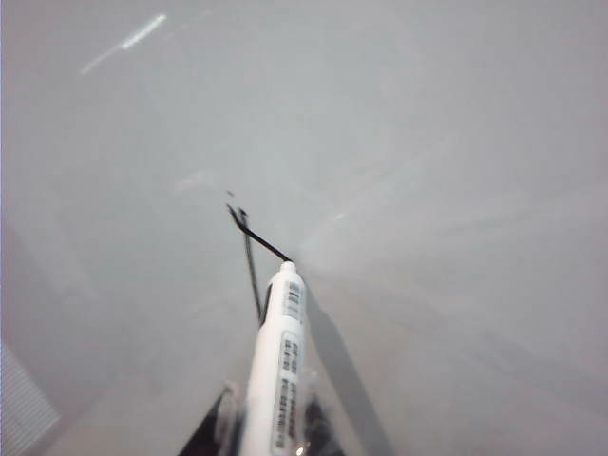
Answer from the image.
How far does the pen at <282, 351> lie from the point of view of this shot? Answer in centimetres.
12.1 centimetres
Along the viewing direction, how far away is the strokes at <250, 249>? Answer in centimetres.
20.9 centimetres
Figure out whether point <226, 219> or point <90, 357> is nearer the camera.
point <226, 219>
is point <373, 277> behind point <252, 302> depth-wise
(Y/N)
N
Which sits in front relative to the camera, point <192, 253> or point <403, 291>?
point <403, 291>
What is the true 3D distance from the strokes at <250, 249> to the pen at <282, 351>? Answer in centimetres.
9.4 centimetres
I'd like the distance from the camera to point <320, 300>. Answer in centimetres.
20.3 centimetres
Distance of point <320, 300> relative to point <226, 219>? Answer in centimetres.
5.9 centimetres
